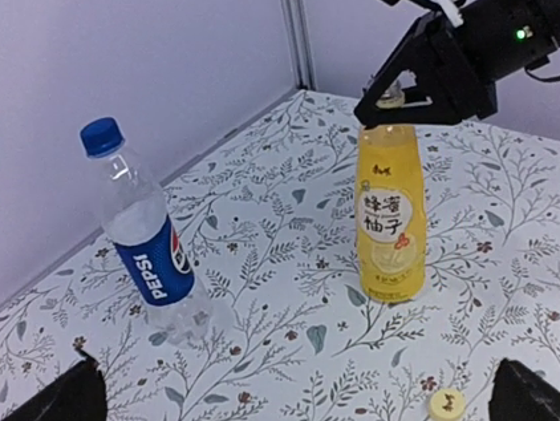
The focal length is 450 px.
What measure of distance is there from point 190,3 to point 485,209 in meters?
0.520

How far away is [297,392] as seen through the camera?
1.238 ft

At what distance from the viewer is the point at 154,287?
38.0 cm

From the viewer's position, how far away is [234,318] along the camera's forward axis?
45.6cm

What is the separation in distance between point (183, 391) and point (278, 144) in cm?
42.5

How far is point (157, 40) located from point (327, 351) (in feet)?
1.603

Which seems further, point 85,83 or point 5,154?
point 85,83

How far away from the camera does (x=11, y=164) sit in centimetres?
50.1

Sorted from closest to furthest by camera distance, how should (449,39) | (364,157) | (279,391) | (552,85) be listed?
1. (449,39)
2. (364,157)
3. (279,391)
4. (552,85)

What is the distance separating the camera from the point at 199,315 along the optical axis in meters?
0.432

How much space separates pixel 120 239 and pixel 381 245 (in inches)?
8.57

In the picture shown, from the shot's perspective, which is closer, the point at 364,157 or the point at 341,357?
the point at 364,157

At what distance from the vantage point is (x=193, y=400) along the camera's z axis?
0.386 meters

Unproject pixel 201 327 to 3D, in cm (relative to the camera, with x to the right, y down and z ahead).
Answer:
(-7.8, 11.7, 43.7)

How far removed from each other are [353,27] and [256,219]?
43.3 cm

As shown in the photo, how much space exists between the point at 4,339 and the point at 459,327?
509 mm

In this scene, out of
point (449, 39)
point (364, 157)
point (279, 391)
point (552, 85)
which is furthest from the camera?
point (552, 85)

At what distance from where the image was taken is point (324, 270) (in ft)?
1.598

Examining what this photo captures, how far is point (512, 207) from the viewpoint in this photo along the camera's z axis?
1.641 ft

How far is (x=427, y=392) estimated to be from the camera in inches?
13.86

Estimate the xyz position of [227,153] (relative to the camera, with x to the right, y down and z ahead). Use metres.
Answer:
(-0.084, -0.091, 0.717)

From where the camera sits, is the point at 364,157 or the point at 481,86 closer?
the point at 481,86

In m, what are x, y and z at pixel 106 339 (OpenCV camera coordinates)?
(-0.187, 0.142, 0.457)
